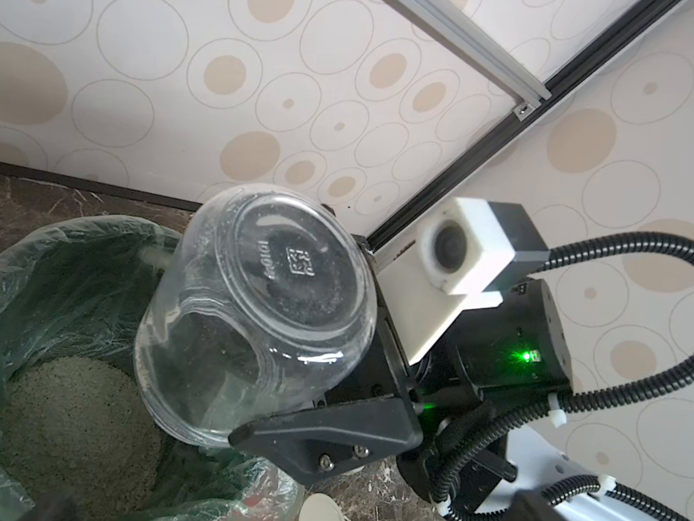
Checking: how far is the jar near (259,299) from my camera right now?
14.1 cm.
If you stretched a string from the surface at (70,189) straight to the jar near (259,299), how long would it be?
54.9 cm.
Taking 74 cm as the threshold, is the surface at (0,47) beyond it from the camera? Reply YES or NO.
NO.
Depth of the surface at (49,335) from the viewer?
33.8 cm.
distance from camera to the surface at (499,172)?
91.7 cm.
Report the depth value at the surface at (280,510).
25.7 cm.
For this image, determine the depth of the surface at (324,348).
14.9 cm.
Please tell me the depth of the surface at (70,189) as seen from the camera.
54.7 cm.
